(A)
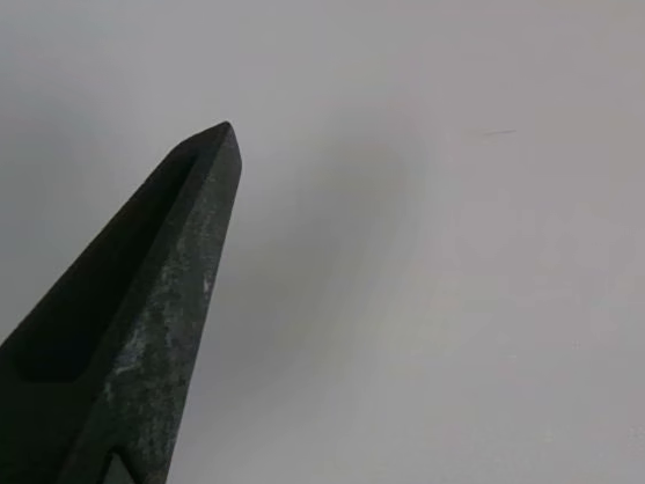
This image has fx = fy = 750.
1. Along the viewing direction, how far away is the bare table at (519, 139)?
26.0 centimetres
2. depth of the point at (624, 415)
24.1 centimetres
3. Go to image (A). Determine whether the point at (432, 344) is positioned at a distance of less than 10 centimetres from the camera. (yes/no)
no
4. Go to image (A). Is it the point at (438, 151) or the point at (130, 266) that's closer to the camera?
the point at (130, 266)
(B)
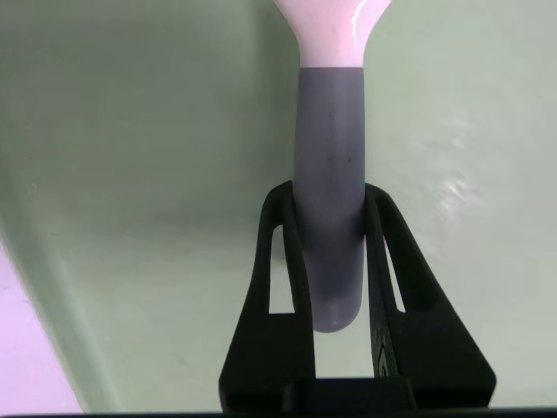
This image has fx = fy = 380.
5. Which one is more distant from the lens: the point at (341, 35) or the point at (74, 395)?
the point at (74, 395)
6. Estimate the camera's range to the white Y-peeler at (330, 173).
10.9 centimetres
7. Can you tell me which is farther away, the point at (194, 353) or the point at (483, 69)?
the point at (194, 353)
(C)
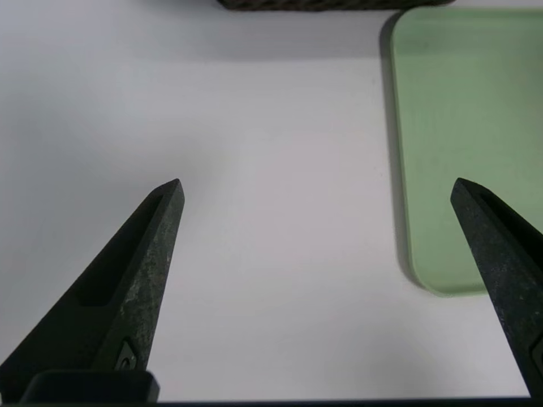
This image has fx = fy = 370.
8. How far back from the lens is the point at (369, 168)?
33.2 centimetres
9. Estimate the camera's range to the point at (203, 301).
31.7 centimetres
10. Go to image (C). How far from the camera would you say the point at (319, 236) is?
32.5 centimetres
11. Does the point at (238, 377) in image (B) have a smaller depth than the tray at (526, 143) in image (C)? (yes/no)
yes
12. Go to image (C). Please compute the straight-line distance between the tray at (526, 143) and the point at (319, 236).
21.9 centimetres
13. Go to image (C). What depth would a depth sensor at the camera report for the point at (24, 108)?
33.1 centimetres
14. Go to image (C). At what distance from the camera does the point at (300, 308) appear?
31.8 centimetres
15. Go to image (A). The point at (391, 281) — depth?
25.6 centimetres
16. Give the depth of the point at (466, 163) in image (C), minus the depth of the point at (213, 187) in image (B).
19.1 centimetres
